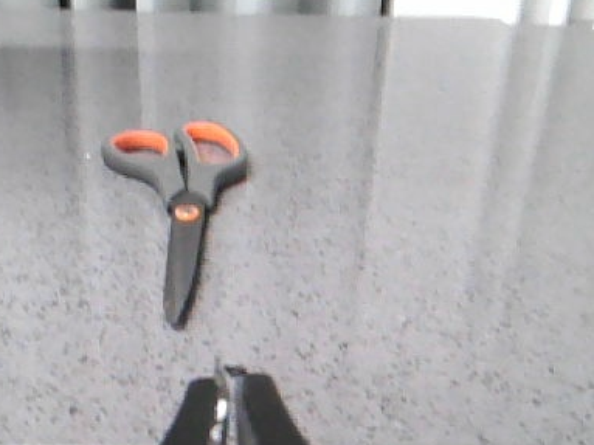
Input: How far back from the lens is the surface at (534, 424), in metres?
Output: Estimated at 0.246 m.
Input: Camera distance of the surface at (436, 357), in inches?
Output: Somewhere near 10.8 in.
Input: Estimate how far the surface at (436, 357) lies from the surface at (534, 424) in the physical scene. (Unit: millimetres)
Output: They're about 40 mm apart.
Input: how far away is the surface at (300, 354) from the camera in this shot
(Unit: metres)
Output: The depth is 0.269 m.
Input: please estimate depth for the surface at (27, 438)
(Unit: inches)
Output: About 8.7 in.
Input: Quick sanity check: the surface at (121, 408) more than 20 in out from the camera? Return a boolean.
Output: false
